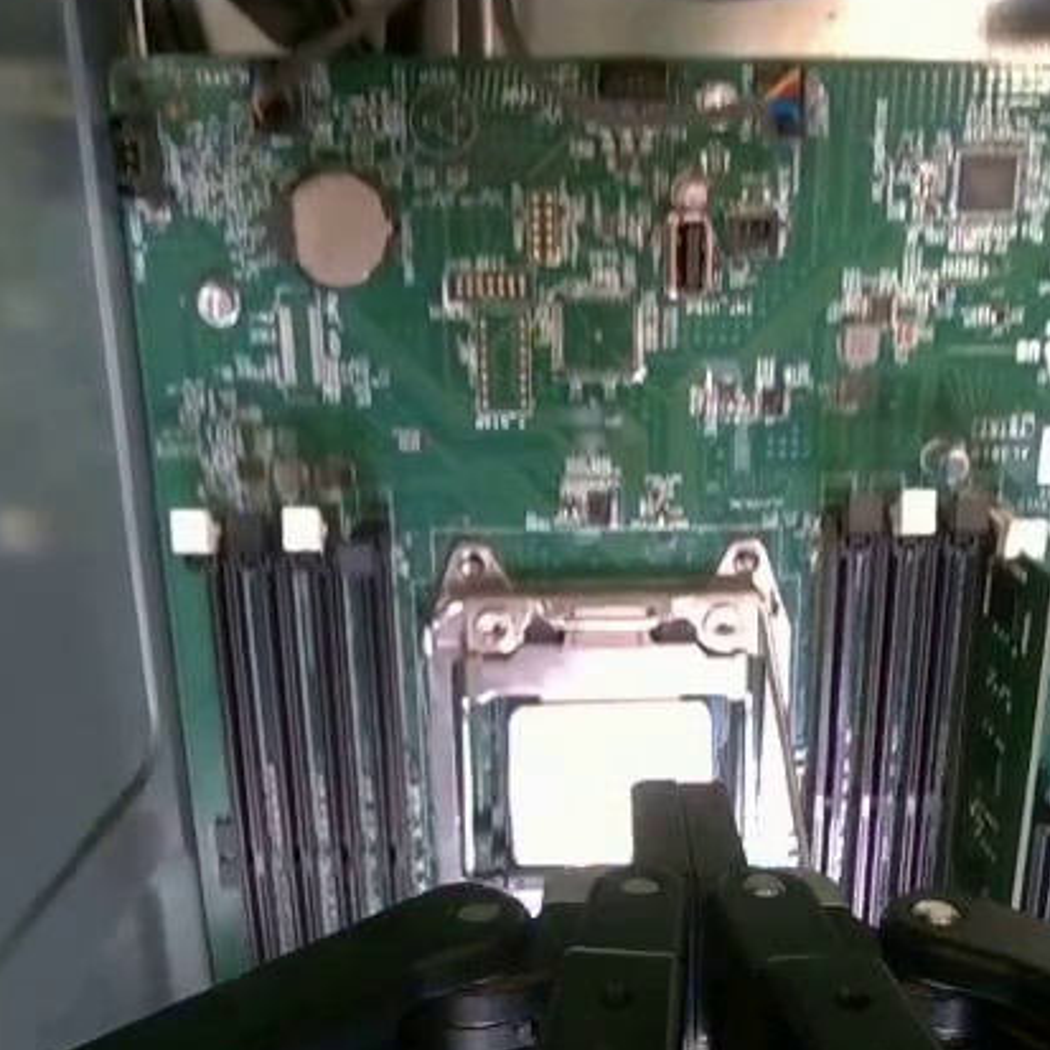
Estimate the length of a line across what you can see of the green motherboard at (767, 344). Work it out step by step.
Physical size: about 16.1 cm
Opposite edges: (764, 65), (773, 843)
Size in the image = sqrt((773 - 764)^2 + (843 - 65)^2) = 778 px
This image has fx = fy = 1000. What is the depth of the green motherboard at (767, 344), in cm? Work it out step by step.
Distance from the camera = focal length * physical size / size in the image = 1000 * 16.1 / 778 = 20.7 cm
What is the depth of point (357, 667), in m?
0.209
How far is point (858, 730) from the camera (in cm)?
21.6
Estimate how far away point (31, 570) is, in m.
0.162
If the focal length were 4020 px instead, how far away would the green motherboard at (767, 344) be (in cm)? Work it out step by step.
Distance from the camera = focal length * physical size / size in the image = 4020 * 16.1 / 778 = 83.2 cm
